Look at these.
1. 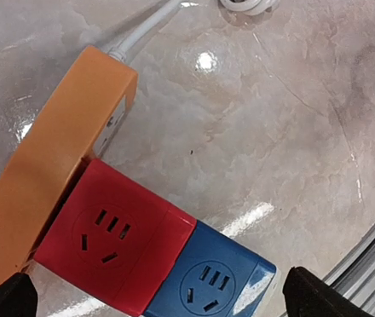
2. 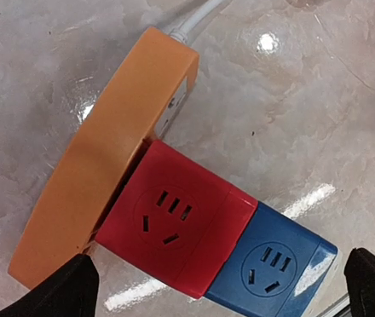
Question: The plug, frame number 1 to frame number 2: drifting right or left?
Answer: right

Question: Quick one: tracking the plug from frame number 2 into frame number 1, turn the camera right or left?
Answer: left

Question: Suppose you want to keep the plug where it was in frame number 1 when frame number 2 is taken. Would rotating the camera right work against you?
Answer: no

